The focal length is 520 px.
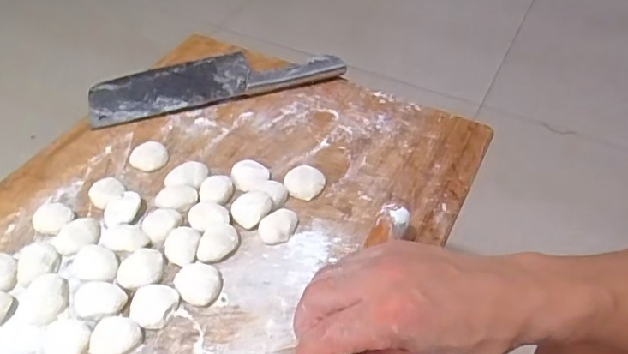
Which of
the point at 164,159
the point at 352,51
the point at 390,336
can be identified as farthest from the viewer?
the point at 352,51

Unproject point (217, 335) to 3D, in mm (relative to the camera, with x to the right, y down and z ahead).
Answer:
(-72, 118, 382)

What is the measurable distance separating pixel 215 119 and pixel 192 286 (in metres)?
0.215

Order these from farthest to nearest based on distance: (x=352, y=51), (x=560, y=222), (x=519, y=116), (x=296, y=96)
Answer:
(x=352, y=51) > (x=519, y=116) > (x=560, y=222) > (x=296, y=96)

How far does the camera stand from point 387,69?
156.2 centimetres

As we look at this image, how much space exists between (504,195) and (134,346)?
0.933 m

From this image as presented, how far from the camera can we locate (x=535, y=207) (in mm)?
1142

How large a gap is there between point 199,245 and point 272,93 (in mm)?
223

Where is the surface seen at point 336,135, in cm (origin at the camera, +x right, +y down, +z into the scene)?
(2.3, -4.3, 53.6)

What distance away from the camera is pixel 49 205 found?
458 mm

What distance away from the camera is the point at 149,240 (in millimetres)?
434

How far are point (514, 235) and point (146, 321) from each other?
37.78 inches

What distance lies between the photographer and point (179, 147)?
52.7 cm

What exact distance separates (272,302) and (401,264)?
12.9 cm

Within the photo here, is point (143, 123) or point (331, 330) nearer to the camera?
point (331, 330)

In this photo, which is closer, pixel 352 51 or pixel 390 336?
pixel 390 336

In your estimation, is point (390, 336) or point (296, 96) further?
point (296, 96)

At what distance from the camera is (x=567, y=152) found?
1.188 meters

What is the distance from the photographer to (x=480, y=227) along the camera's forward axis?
3.754 feet

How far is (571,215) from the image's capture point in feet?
3.802

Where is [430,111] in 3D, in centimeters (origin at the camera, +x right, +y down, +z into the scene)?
(12.6, -7.1, 56.1)

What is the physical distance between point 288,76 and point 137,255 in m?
0.270

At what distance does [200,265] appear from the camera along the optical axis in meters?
0.412
